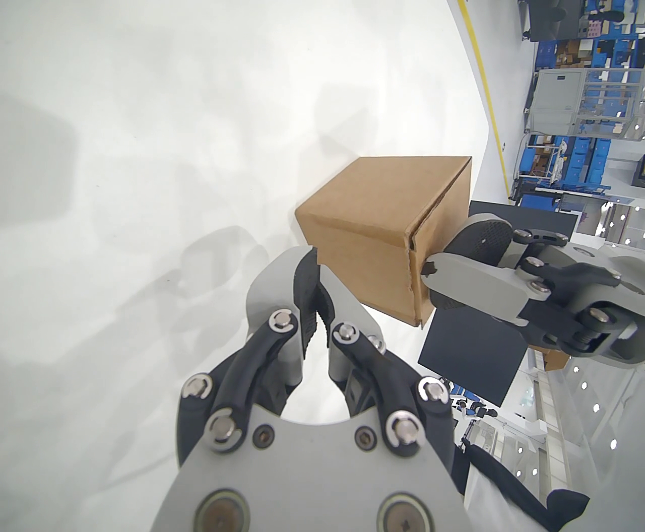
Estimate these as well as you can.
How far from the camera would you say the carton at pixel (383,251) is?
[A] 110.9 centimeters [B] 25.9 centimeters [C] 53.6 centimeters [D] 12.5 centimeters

D

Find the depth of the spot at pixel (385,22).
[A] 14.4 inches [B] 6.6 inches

B

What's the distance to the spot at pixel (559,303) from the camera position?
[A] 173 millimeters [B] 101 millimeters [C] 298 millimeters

B

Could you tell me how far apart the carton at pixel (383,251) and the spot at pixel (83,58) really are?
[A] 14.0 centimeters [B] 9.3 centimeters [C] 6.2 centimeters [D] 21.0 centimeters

A

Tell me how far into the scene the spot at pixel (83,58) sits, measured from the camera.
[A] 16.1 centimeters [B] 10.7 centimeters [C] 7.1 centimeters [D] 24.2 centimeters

C

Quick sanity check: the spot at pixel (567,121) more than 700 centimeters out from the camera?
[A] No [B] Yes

A

